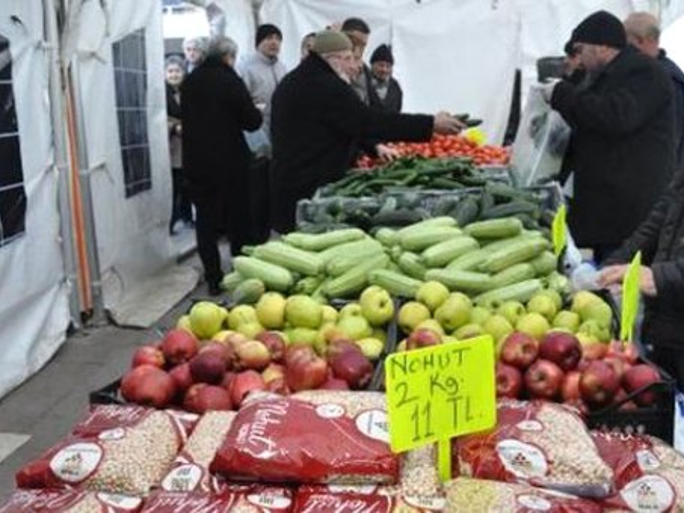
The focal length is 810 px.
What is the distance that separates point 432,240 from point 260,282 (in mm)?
702

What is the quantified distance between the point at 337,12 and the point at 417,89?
1.54 m

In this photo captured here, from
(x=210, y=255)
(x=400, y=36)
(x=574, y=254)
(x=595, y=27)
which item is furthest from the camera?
(x=400, y=36)

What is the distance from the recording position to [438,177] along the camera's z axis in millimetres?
4606

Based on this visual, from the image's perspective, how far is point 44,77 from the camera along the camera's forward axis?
5.13m

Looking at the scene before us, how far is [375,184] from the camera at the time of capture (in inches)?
180

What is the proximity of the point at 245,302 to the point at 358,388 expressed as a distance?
0.75 meters

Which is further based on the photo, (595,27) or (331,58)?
(331,58)

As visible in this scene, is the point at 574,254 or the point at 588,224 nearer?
the point at 574,254

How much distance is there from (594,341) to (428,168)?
265 cm

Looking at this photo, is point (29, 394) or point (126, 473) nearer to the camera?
point (126, 473)

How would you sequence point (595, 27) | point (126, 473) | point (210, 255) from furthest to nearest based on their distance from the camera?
point (210, 255) → point (595, 27) → point (126, 473)

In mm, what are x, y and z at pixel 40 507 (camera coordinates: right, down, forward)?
(-522, 434, 1421)

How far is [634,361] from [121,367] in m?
3.80

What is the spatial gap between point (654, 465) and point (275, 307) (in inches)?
49.0

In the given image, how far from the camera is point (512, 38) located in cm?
1092

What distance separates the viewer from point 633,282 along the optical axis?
2.09 meters

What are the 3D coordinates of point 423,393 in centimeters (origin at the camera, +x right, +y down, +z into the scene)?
(15, 24, 145)

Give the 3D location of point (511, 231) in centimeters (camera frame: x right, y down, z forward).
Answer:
(65, -10, 310)

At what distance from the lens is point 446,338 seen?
7.43 ft

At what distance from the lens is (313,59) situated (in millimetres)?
4884

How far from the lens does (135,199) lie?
6658 mm

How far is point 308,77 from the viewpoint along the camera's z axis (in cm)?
487
